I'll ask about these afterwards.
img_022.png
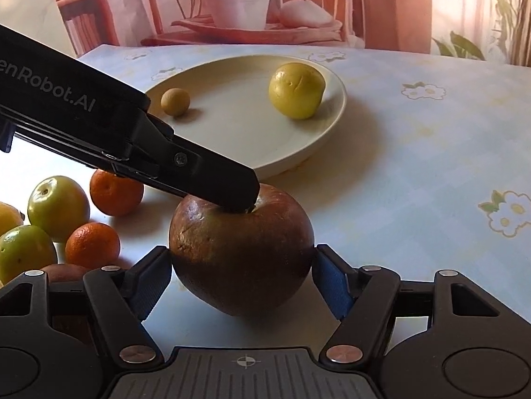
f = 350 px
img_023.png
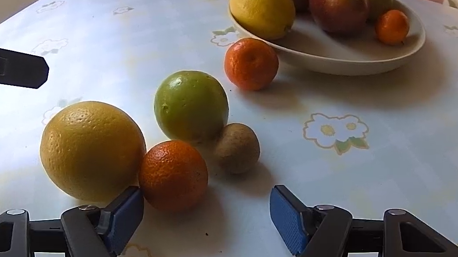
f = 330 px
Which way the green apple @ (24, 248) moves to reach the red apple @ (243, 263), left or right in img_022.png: right.
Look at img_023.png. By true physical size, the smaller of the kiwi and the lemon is the kiwi.
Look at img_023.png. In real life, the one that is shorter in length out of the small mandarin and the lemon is the small mandarin.
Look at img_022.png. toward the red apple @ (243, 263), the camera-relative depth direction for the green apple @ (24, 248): closer
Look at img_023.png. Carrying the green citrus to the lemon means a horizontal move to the right in the frame.
